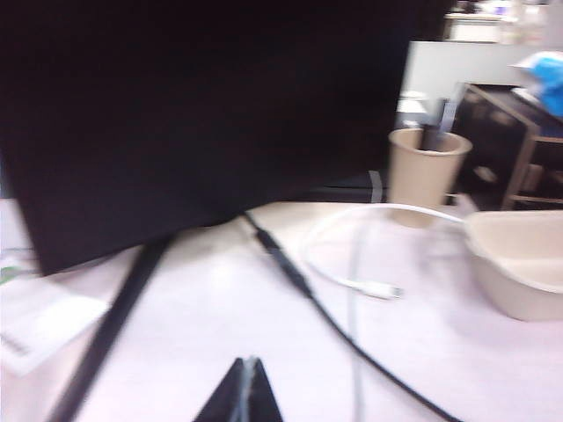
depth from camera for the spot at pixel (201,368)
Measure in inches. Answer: Approx. 10.9 in.
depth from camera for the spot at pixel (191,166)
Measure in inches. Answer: Approx. 12.7 in.
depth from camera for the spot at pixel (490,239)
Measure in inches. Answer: Approx. 14.6 in.
